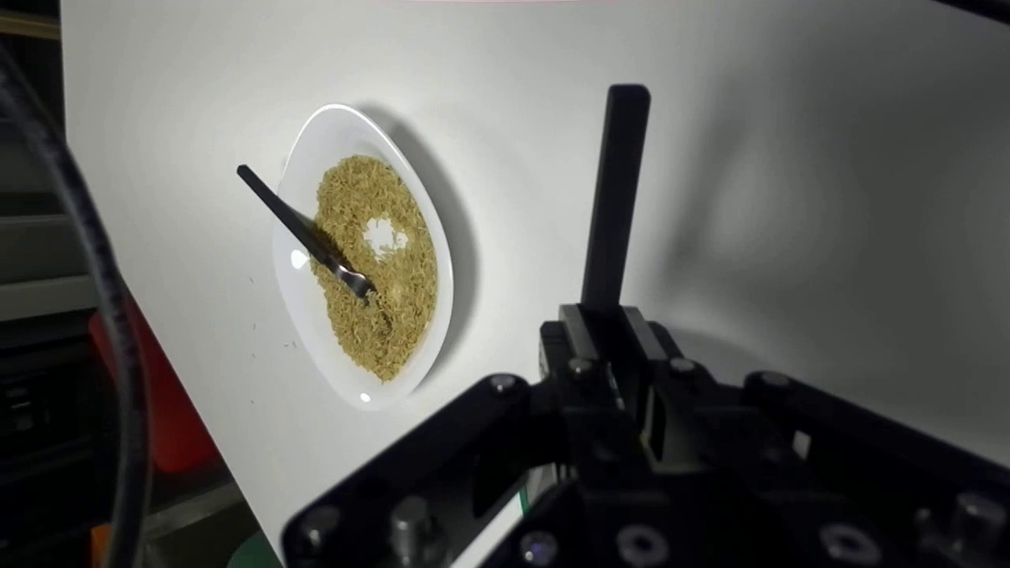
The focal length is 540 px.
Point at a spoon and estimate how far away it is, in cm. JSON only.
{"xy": [359, 285], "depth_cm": 43.9}
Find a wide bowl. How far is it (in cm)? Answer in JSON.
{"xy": [338, 135], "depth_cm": 40.7}
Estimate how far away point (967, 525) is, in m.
0.085
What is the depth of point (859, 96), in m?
0.211
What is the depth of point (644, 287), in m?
0.285
